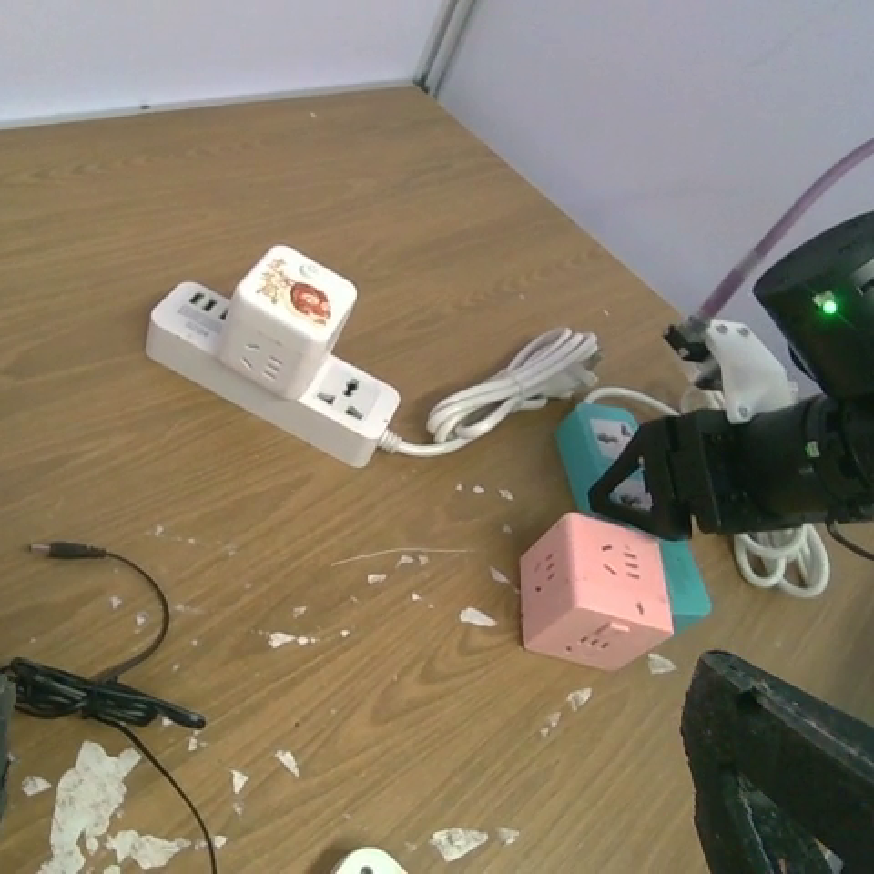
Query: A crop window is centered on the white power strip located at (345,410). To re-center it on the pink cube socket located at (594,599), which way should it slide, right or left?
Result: Right
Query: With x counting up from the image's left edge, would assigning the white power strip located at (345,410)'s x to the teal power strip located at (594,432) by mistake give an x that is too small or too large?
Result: Too small
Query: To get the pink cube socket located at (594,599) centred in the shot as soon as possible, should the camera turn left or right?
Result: Right
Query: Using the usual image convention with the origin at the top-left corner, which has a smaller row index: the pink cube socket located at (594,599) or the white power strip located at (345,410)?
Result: The white power strip
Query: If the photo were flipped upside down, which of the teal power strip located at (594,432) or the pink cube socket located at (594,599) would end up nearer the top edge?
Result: The pink cube socket
